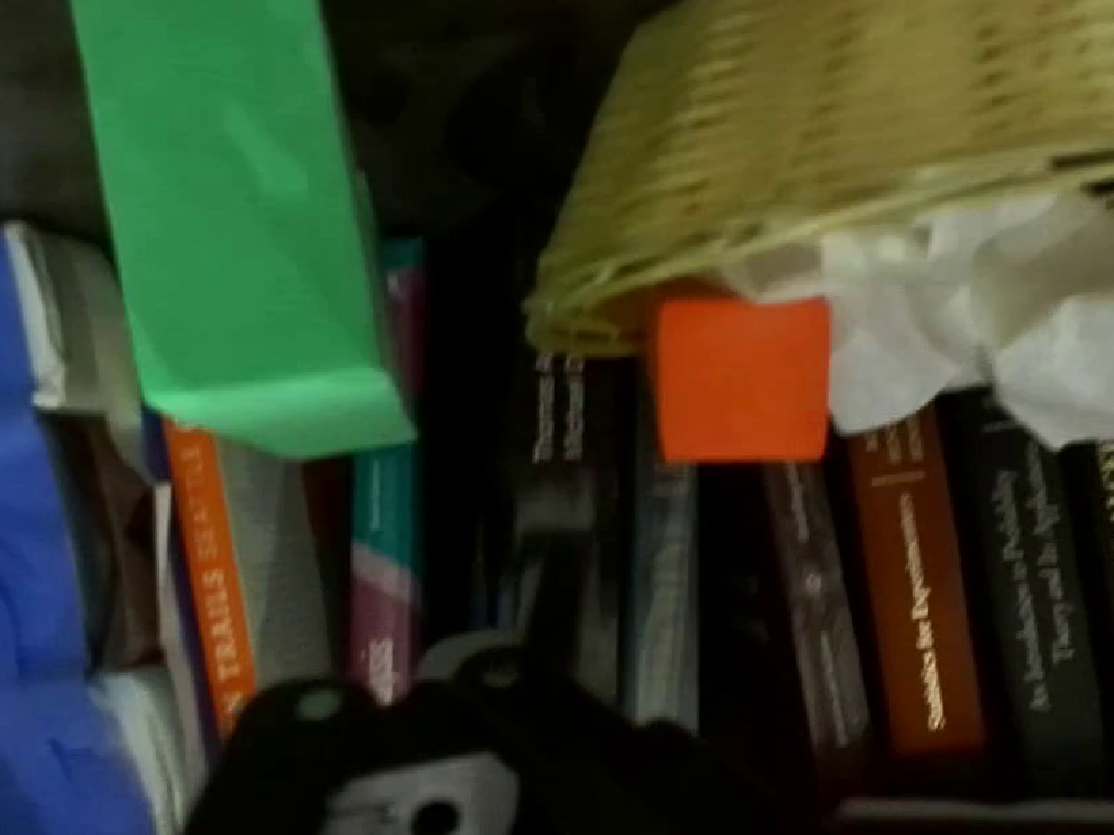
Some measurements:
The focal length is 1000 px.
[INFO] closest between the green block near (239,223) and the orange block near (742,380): The green block
